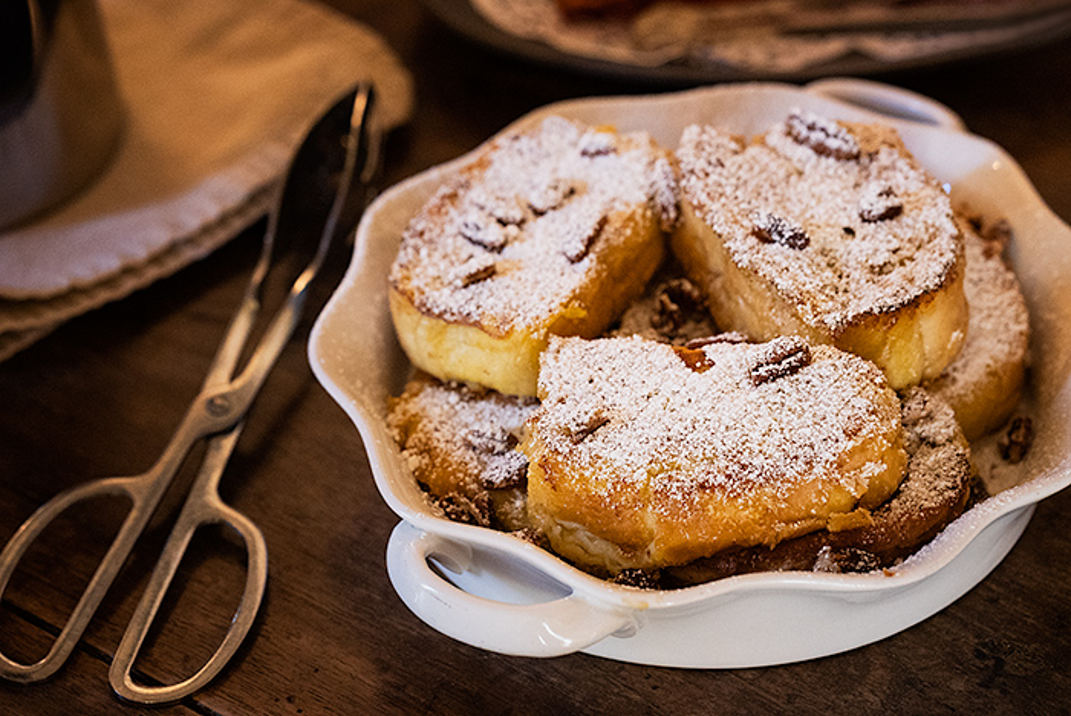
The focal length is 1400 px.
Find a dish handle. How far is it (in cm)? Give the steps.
Location: (491, 614)
Opposite edges: (387, 568), (632, 632)
Apparent span = sqrt((632 - 387)^2 + (632 - 568)^2) = 253 px
Physical span ≈ 7.3 cm
Depth = focal length * physical span / apparent span = 1400 * 7.3 / 253 = 40.4 cm
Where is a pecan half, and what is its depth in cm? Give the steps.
Location: (822, 135)
Opposite edges: (787, 120), (859, 153)
Apparent span = sqrt((859 - 787)^2 + (153 - 120)^2) = 79 px
Physical span ≈ 3.0 cm
Depth = focal length * physical span / apparent span = 1400 * 3.0 / 79 = 53.2 cm
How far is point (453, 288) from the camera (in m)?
0.491
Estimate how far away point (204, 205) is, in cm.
65.0
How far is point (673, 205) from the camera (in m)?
0.515
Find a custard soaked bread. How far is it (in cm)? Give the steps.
Location: (706, 447)
Opposite edges: (528, 459), (901, 432)
Apparent span = sqrt((901 - 528)^2 + (459 - 432)^2) = 374 px
Physical span ≈ 11.4 cm
Depth = focal length * physical span / apparent span = 1400 * 11.4 / 374 = 42.7 cm
